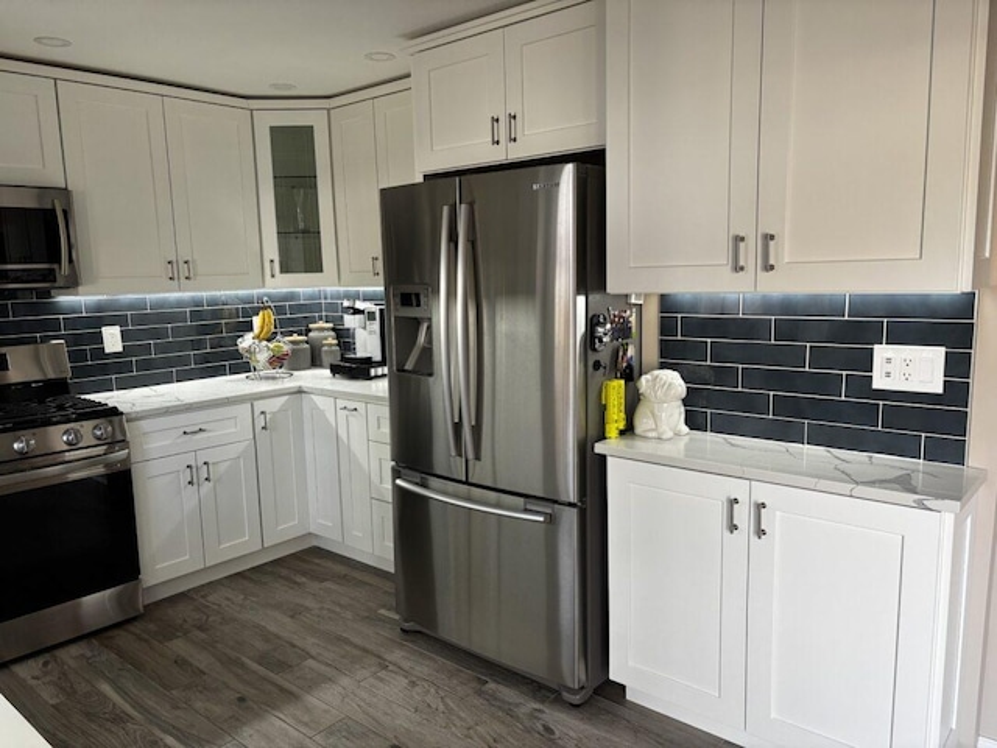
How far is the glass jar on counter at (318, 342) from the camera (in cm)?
435.9
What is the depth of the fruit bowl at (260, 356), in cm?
393.8
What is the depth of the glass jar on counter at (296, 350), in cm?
427.0
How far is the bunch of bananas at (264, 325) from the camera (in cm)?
402.0
